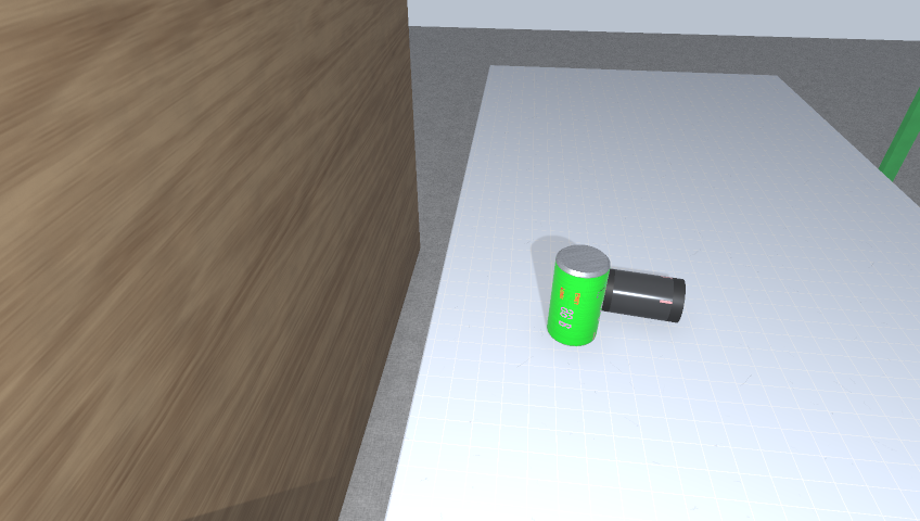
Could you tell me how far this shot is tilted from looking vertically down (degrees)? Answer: 53 deg.
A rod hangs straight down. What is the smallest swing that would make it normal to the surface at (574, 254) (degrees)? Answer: 0 deg.
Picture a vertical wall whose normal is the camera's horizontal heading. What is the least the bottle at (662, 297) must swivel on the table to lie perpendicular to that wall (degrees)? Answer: 76 deg.
